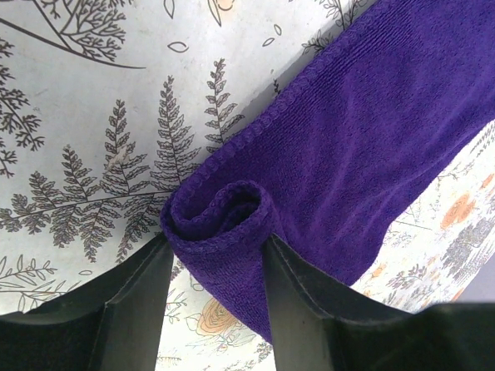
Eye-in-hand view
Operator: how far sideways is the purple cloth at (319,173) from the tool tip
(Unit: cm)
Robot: Right: 4.9 centimetres
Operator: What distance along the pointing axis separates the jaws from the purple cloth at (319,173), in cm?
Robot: Approximately 3.6 centimetres
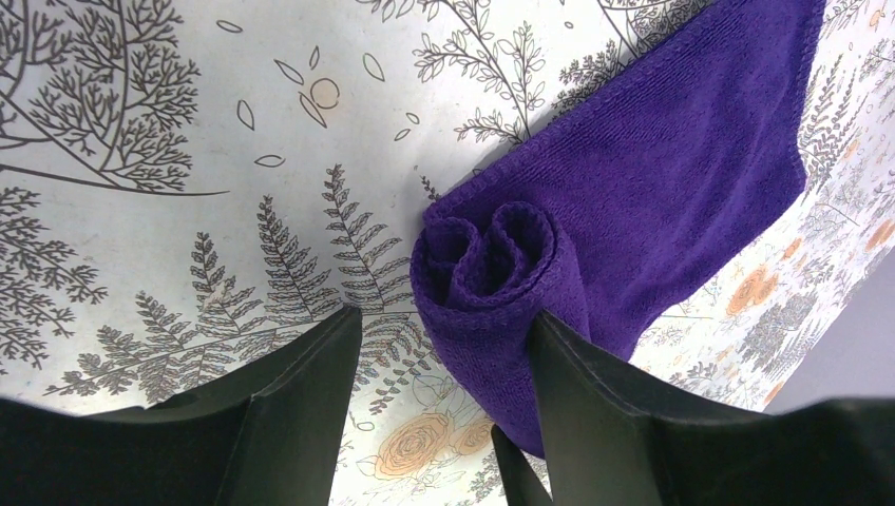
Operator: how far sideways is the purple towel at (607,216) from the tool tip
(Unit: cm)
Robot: Right: 6.6 centimetres
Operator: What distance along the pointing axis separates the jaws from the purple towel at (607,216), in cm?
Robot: Approximately 4.9 centimetres
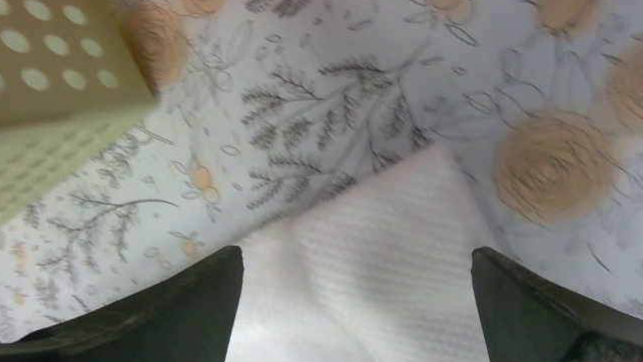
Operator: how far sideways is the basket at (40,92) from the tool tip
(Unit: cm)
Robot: Left: 11.3 centimetres
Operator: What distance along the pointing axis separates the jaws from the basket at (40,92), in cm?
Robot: Approximately 4.6 centimetres
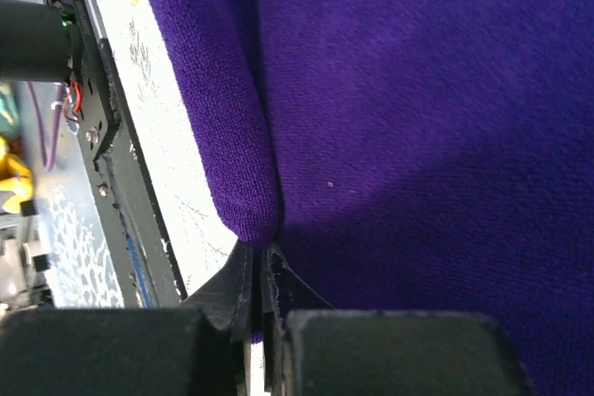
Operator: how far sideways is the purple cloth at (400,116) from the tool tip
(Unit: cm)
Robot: Right: 4.2 centimetres
